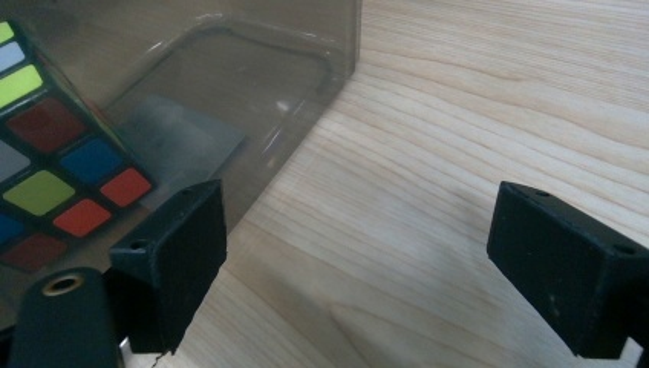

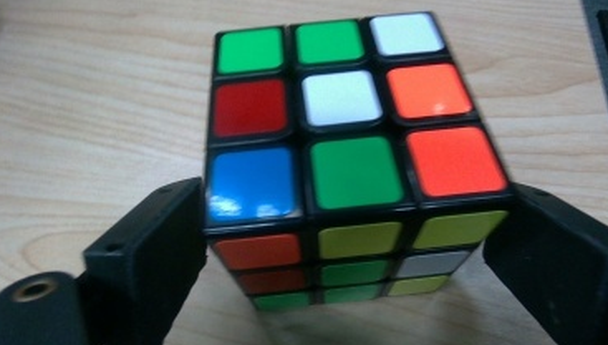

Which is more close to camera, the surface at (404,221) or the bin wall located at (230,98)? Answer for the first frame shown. The surface at (404,221).
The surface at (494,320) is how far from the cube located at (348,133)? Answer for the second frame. 7.8 centimeters.
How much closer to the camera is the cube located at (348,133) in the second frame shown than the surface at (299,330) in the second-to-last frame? 4.4 centimeters.
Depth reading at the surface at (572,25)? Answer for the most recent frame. 17.0 centimeters.
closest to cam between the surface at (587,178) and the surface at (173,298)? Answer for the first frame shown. The surface at (173,298).
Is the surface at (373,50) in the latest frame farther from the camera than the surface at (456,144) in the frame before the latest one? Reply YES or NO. NO.
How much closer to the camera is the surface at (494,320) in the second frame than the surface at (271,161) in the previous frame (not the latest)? 4.4 centimeters.
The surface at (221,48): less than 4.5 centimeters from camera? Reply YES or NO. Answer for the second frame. NO.
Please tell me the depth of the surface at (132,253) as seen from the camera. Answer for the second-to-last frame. 6.0 centimeters.
